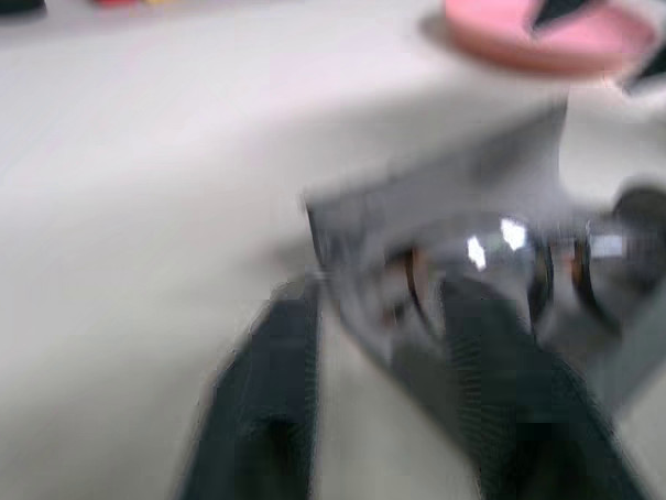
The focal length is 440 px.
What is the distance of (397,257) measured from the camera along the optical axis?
0.162m

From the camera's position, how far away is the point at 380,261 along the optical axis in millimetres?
165

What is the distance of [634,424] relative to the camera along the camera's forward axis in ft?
0.432

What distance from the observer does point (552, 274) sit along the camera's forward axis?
6.46 inches

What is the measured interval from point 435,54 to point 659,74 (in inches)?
9.67

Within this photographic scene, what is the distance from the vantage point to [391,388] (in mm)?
140

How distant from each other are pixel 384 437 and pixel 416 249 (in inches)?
2.62

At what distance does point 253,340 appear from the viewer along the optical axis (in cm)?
7.5

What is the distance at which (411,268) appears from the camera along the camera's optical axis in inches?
6.24

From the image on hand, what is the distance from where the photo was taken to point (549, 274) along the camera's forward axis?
6.41 inches

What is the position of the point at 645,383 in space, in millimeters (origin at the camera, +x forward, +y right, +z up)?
(140, 104, -44)

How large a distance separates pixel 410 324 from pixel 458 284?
0.176ft

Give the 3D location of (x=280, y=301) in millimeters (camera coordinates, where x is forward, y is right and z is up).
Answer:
(92, -11, -11)

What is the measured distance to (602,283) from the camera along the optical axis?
0.171m

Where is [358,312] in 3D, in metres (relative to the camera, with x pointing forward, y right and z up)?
(0.158, 0.009, -0.023)

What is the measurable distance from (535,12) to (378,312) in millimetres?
132
